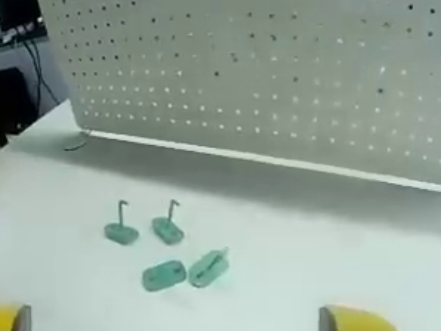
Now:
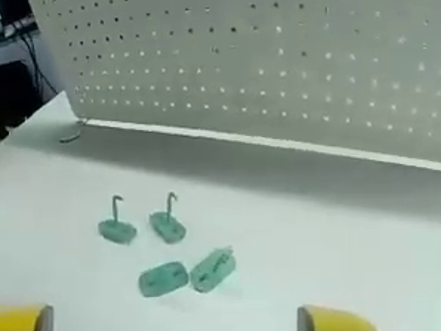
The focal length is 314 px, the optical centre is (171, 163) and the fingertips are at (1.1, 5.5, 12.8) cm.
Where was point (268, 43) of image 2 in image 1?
[263, 69]
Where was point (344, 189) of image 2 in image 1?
[328, 202]
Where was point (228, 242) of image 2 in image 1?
[225, 244]
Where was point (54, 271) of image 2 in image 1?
[60, 266]
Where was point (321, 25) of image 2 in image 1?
[312, 55]
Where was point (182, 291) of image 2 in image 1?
[181, 286]
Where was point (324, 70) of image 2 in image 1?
[313, 94]
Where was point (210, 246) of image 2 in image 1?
[207, 247]
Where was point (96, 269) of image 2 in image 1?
[101, 266]
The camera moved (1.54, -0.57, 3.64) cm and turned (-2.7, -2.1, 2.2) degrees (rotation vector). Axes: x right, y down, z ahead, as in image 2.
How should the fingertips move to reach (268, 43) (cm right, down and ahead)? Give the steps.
Match in image 1: (263, 69)
Lens distortion: too large to triangulate
Depth by eye ≈ 30.3 cm
Right of the camera ≈ 10.3 cm
Down from the camera ≈ -12.7 cm
Offset = (right, down, depth) − fingertips = (10.3, -12.7, 30.3) − (1.1, 5.5, 12.8) = (9.2, -18.2, 17.5) cm
Would closing now pinch that exact spot? no
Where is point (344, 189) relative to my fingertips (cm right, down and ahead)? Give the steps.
Match in image 1: (328, 202)
Lens distortion: too large to triangulate
Depth by eye ≈ 30.3 cm
Right of the camera ≈ 18.7 cm
Down from the camera ≈ 2.8 cm
Offset = (right, down, depth) − fingertips = (18.7, 2.8, 30.3) − (1.1, 5.5, 12.8) = (17.6, -2.7, 17.5) cm
Would closing now pinch that exact spot? no
